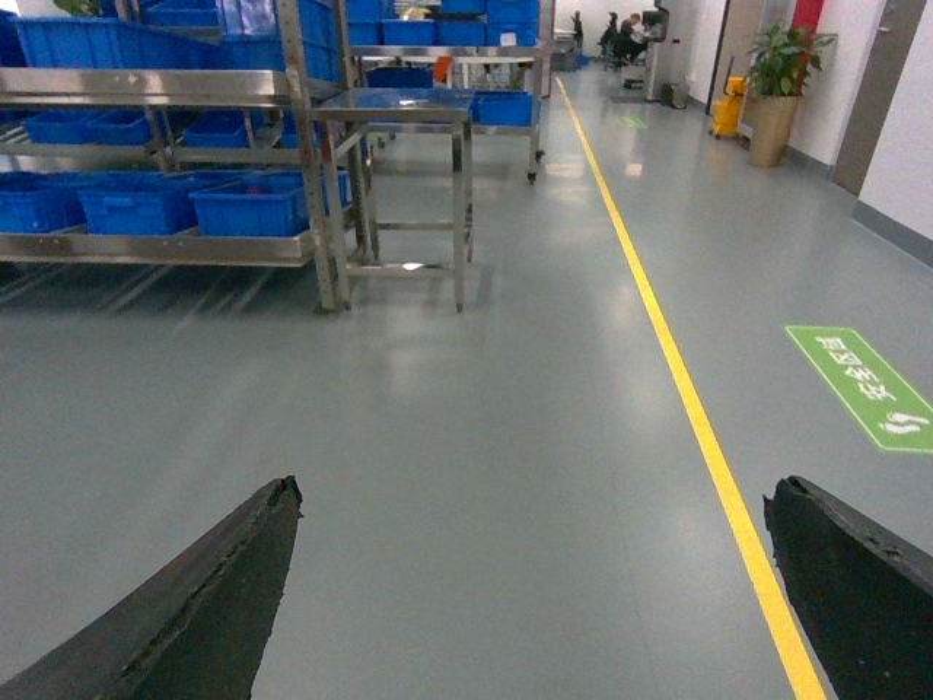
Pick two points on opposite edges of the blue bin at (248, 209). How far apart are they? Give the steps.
Actual size ≈ 38.4 cm
Edges: (197, 217), (305, 201)
Size in pixels = √((305 − 197)² + (217 − 201)²) = 109 px
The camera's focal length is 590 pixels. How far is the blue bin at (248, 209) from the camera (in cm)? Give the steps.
Depth = focal length × actual size / size in pixels = 590 × 38.4 / 109 = 207.9 cm
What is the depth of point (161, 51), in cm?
207.1
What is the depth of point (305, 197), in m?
2.244
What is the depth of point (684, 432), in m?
1.717
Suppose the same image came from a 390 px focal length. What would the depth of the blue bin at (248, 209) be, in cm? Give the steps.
Depth = focal length × actual size / size in pixels = 390 × 38.4 / 109 = 137.4 cm
